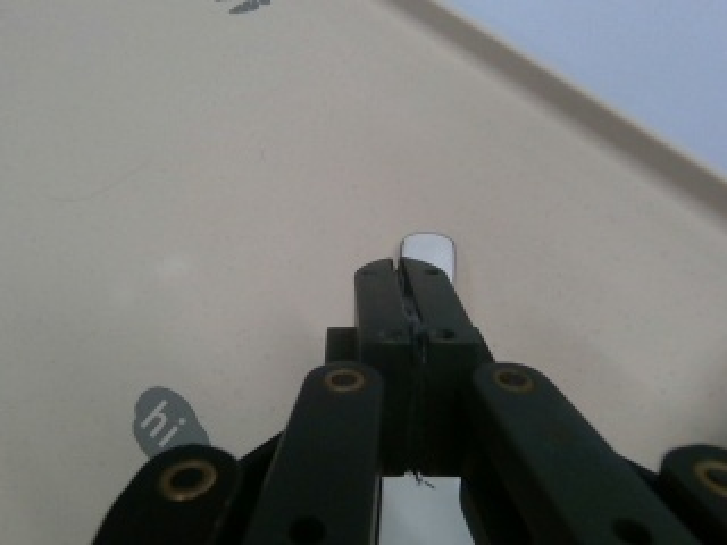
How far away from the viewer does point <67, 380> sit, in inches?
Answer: 6.2 inches
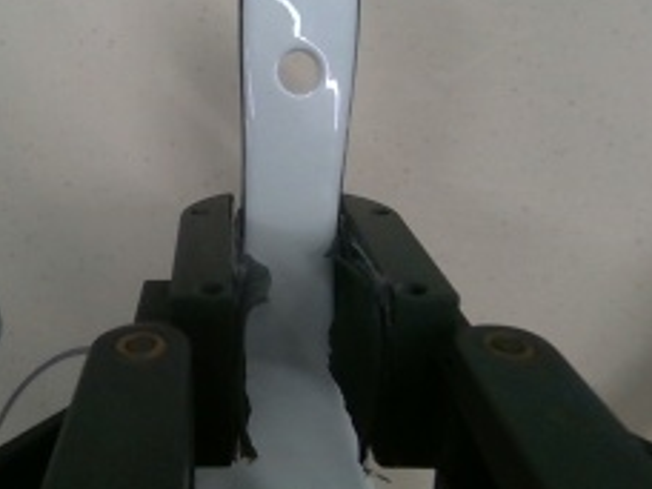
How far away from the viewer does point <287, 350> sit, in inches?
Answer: 3.7 inches
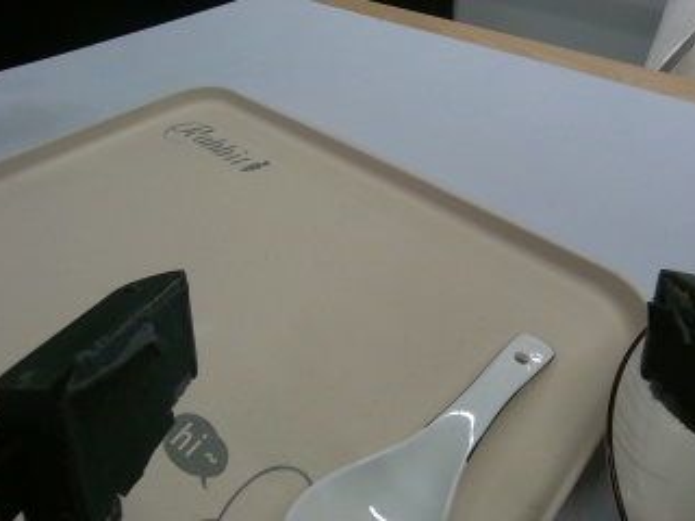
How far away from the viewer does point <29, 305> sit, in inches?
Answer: 9.7 inches
